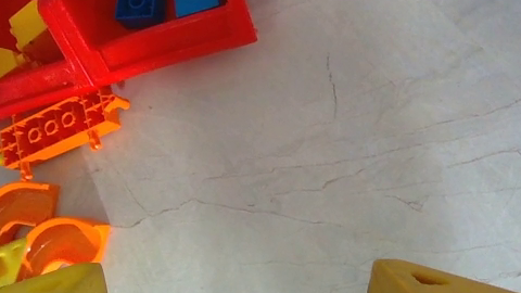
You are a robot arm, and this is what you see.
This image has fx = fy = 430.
Judging by the camera image, is 'the gripper is not to the left of the yellow bricks at pixel <0, 62>' true or false? Answer in JSON.

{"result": "true"}

Want the yellow bricks at pixel <0, 62> farther from the image centre? Push it from which side, left or right? Answer in JSON.

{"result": "right"}

